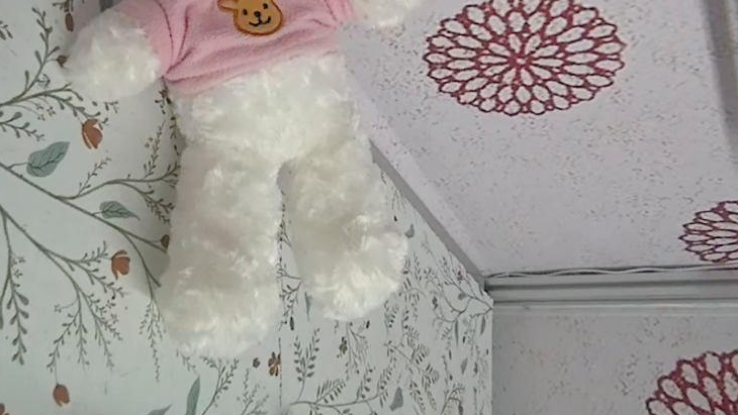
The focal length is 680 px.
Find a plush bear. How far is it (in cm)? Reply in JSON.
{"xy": [233, 22], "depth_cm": 39.7}
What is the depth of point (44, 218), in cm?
35.5
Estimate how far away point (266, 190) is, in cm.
40.8
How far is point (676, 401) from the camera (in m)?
0.826
